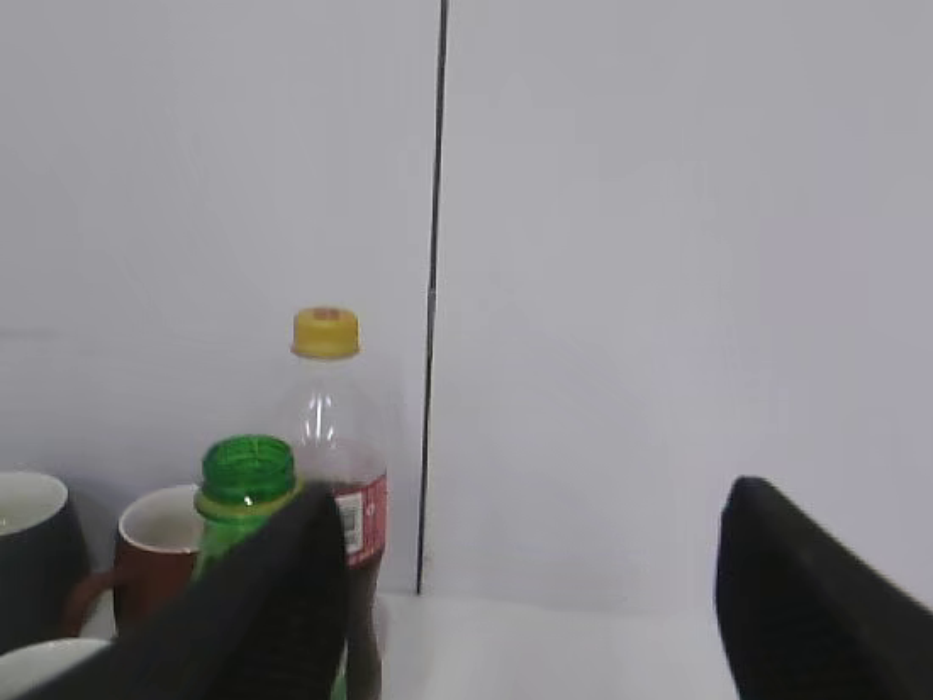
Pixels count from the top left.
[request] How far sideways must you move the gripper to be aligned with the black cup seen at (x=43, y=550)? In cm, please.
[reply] Around 26.6 cm left.
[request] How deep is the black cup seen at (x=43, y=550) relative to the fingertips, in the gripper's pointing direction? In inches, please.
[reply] 11.3 in forward.
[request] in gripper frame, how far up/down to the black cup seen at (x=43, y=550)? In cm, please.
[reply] It's 20.3 cm down.
